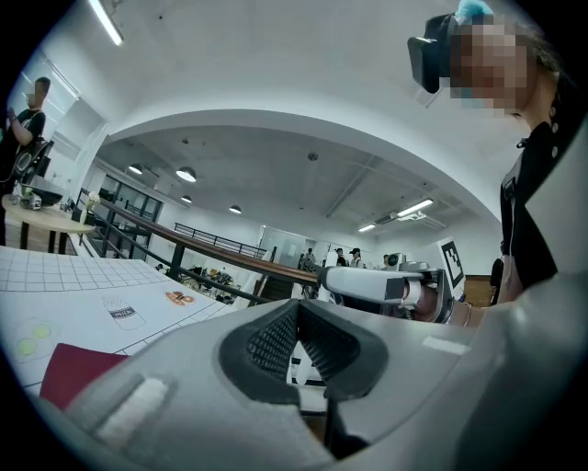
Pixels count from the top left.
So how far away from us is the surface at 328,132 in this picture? 101.6 centimetres
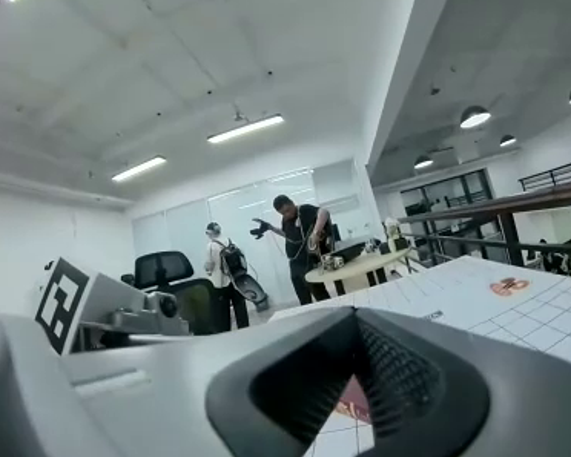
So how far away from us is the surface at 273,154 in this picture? 444.0 centimetres
